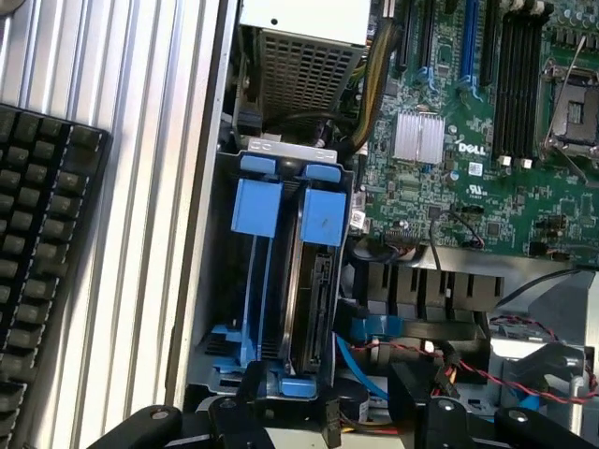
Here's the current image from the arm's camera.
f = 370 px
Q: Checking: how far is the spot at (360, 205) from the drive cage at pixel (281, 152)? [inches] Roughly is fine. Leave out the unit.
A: 4
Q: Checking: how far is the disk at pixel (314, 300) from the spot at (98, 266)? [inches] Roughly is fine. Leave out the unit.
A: 9
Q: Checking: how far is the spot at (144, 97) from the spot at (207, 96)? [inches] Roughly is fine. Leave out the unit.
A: 8
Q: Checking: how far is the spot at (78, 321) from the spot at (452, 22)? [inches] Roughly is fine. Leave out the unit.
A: 17
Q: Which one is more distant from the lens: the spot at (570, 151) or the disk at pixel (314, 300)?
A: spot at (570, 151)
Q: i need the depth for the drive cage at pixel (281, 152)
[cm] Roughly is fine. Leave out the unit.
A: 18
